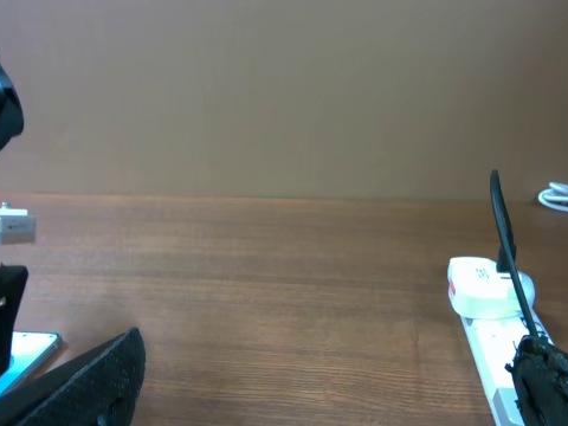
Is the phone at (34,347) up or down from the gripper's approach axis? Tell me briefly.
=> Move down.
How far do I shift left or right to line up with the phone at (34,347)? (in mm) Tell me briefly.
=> About 258 mm left.
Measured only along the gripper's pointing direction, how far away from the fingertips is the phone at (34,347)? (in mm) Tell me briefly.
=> Approx. 178 mm.
